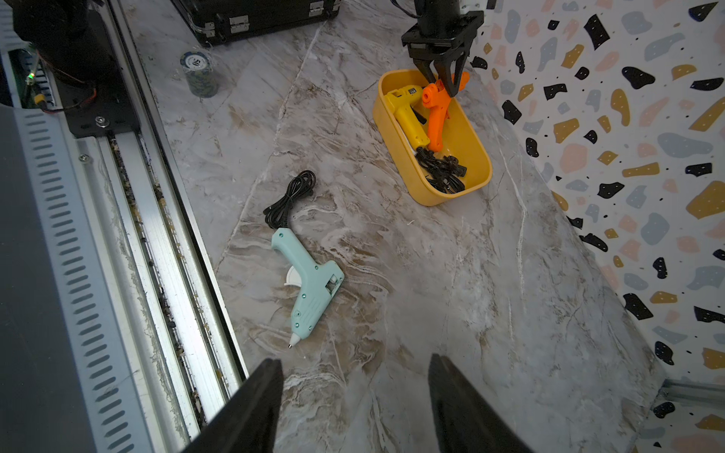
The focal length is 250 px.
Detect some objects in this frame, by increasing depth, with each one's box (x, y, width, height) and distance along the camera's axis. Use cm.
1. mint green glue gun: [271, 228, 73, 120], 33.7 cm
2. yellow glue gun: [384, 85, 46, 65], 45.2 cm
3. yellow plastic bin: [373, 69, 119, 137], 49.7 cm

